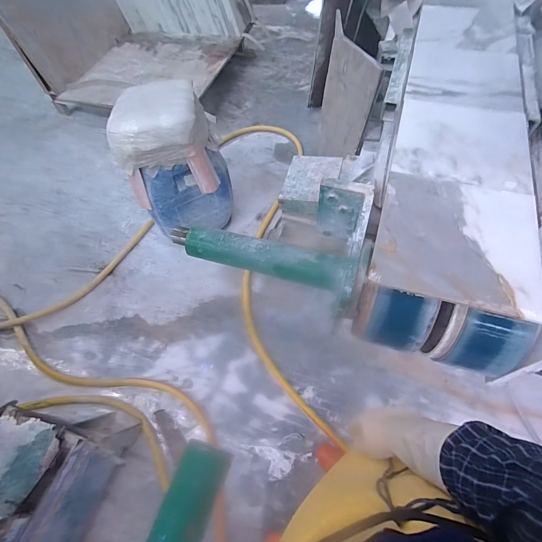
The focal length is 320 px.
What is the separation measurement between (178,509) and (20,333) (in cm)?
127.2

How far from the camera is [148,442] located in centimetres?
119.4

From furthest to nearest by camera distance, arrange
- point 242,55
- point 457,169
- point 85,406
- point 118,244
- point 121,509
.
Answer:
1. point 242,55
2. point 118,244
3. point 85,406
4. point 121,509
5. point 457,169

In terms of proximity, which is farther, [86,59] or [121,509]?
[86,59]

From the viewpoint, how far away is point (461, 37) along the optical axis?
101.4cm

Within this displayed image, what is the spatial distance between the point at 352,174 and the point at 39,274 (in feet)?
4.92

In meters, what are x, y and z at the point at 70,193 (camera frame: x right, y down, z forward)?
(-1.134, -0.439, 1.819)

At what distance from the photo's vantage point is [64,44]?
184.5 centimetres

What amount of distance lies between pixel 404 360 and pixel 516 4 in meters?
1.32

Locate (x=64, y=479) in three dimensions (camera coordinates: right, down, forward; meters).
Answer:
(-0.560, 0.566, 0.873)

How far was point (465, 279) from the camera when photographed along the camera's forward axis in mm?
598

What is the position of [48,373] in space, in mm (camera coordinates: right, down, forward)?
(-914, 421, 1322)

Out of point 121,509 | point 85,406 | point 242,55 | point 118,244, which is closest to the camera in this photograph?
point 121,509

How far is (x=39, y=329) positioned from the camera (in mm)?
1405

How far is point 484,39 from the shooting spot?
0.99 meters

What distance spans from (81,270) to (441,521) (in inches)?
65.32

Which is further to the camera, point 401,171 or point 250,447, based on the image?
point 250,447

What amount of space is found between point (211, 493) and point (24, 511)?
581 millimetres

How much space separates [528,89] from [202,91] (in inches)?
60.25

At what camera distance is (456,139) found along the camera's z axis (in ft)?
2.58

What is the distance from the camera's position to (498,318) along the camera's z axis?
1.975ft

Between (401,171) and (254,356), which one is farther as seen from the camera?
(254,356)

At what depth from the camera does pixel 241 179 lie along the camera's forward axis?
70.85 inches
